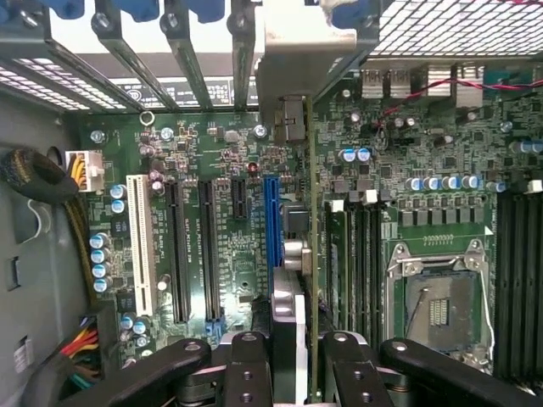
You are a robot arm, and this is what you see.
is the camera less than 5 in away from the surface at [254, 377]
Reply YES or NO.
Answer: YES.
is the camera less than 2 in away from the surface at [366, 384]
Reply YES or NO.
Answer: NO.
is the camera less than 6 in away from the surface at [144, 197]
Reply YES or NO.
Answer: NO.
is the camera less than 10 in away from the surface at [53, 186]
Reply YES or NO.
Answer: YES.
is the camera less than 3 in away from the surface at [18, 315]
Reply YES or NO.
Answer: NO.
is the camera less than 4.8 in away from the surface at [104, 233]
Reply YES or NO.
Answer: NO.
